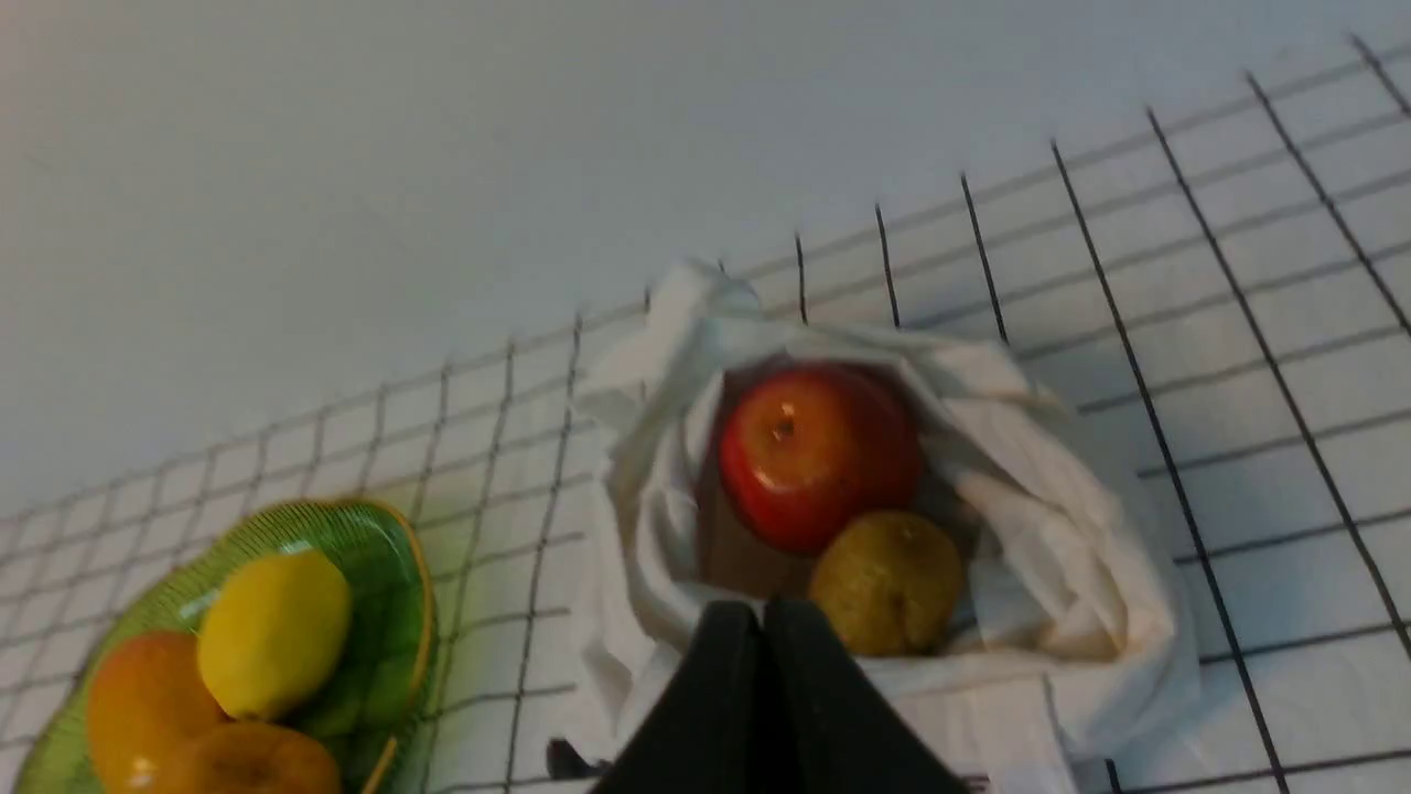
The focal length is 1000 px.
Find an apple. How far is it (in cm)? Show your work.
Pixel: (820, 450)
Opposite edges: (730, 499), (905, 405)
Apparent size = √((905 - 730)² + (499 - 405)²) = 199 px
Real size ≈ 8.3 cm
Depth = focal length · real size / apparent size = 1000 · 8.3 / 199 = 41.7 cm
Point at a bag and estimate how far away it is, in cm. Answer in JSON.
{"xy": [1070, 668], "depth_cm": 33.8}
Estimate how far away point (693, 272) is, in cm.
44.8
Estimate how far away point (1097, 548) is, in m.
0.357
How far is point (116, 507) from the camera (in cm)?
75.7
